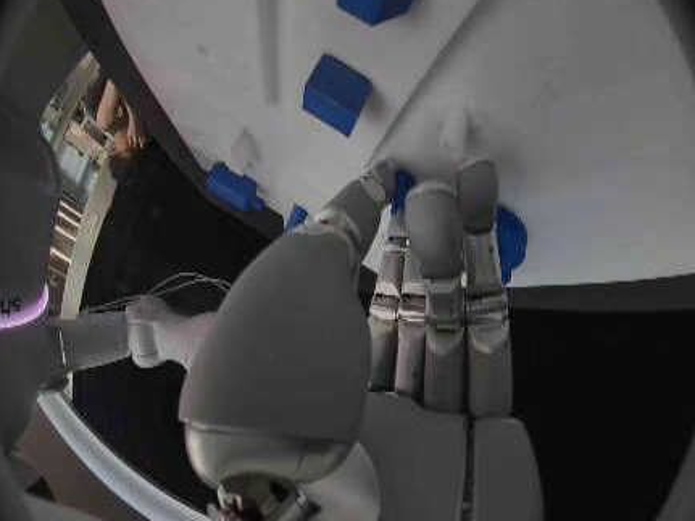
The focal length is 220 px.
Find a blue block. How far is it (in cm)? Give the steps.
Pixel: (337, 94)
Endpoints: (321, 118), (351, 70)
Apparent span = sqrt((351 - 321)^2 + (118 - 70)^2) = 57 px
Physical span ≈ 1.9 cm
Depth = focal length * physical span / apparent span = 220 * 1.9 / 57 = 7.3 cm
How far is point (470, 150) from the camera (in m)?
0.084
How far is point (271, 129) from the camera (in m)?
0.138
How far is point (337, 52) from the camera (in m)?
0.067
